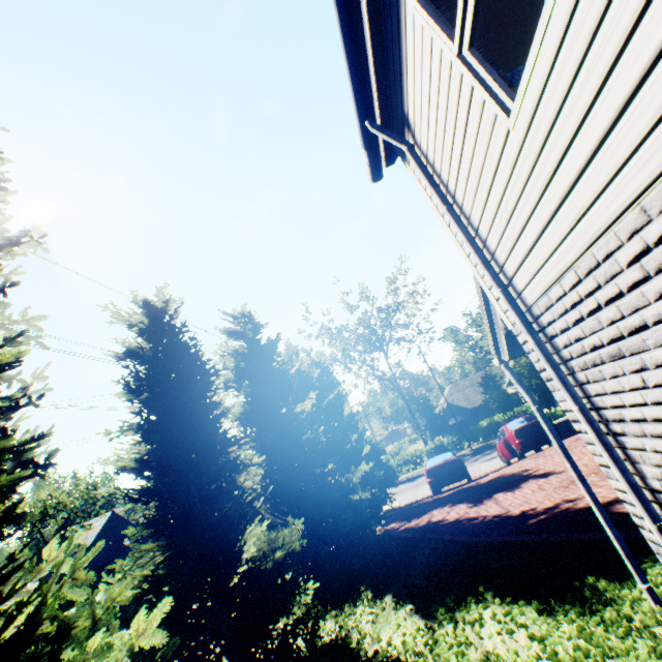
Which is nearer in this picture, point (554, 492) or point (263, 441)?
point (554, 492)

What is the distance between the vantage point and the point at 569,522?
20.7ft

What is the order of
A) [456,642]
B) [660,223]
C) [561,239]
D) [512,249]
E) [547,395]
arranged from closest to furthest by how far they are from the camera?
[660,223] → [561,239] → [512,249] → [456,642] → [547,395]

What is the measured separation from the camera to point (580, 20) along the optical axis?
5.09ft

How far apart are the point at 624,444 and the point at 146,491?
7.38 m

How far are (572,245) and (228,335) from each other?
13.6 metres

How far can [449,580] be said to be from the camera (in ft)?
21.5

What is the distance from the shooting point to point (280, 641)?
6285mm

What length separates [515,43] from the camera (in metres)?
4.30

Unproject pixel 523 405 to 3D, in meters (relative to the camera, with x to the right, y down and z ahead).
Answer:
(21.44, 8.33, 36.78)

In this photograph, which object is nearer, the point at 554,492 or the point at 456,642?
the point at 456,642

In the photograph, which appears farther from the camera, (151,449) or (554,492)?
(554,492)

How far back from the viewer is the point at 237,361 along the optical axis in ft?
46.0

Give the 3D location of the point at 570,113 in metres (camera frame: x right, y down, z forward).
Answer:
(1.33, -1.21, 1.83)

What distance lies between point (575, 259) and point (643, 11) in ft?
4.46

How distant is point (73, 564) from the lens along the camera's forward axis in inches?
94.9

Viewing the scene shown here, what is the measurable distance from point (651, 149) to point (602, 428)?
2488 mm

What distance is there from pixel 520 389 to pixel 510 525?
4466mm

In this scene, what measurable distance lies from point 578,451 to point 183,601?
11.7 m

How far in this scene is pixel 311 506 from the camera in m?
10.9

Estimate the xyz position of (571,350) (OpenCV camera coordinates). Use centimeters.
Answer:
(211, 17, 291)

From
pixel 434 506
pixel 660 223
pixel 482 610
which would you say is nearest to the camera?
pixel 660 223

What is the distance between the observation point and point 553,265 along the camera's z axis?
2.60 m
